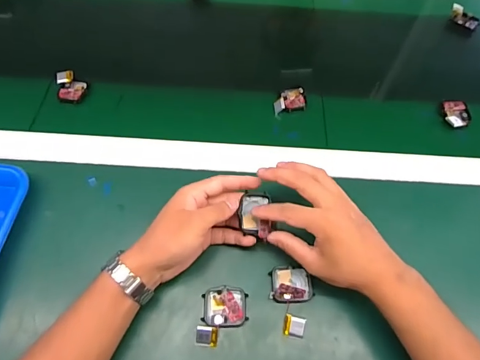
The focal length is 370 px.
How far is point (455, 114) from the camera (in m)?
0.542
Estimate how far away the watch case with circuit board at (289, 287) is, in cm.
40.5
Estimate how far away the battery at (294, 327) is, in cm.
38.6
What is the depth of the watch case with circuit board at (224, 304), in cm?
39.6
